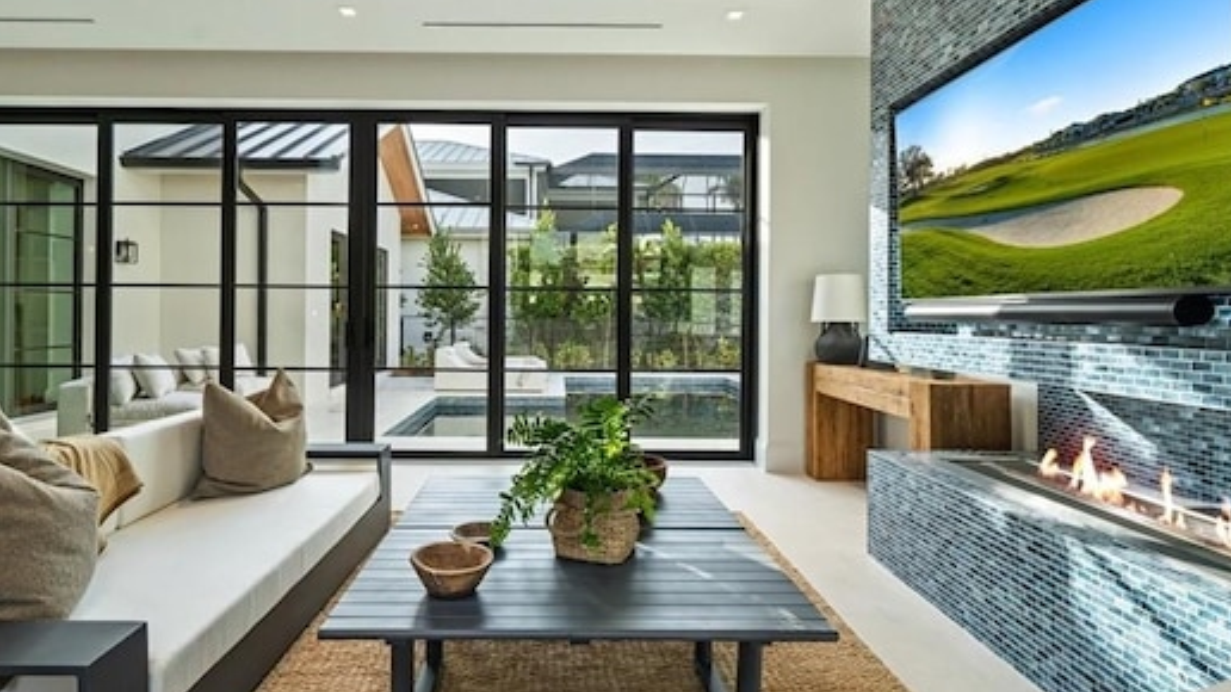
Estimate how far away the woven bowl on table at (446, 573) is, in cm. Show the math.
Opposite edges: (408, 560), (494, 560)
Actual size ≈ 22.0 cm
Size in the image = 494 - 408 = 86 px
Focal length ≈ 760 px
Depth = focal length · actual size / size in the image = 760 · 22.0 / 86 = 194.4 cm
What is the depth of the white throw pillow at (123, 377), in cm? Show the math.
Opposite edges: (122, 356), (122, 407)
Actual size ≈ 38.6 cm
Size in the image = 407 - 356 = 51 px
Depth = focal length · actual size / size in the image = 760 · 38.6 / 51 = 575.2 cm
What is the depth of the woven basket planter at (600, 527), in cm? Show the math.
Opposite edges: (547, 527), (641, 527)
Actual size ≈ 26.5 cm
Size in the image = 641 - 547 = 94 px
Depth = focal length · actual size / size in the image = 760 · 26.5 / 94 = 214.3 cm
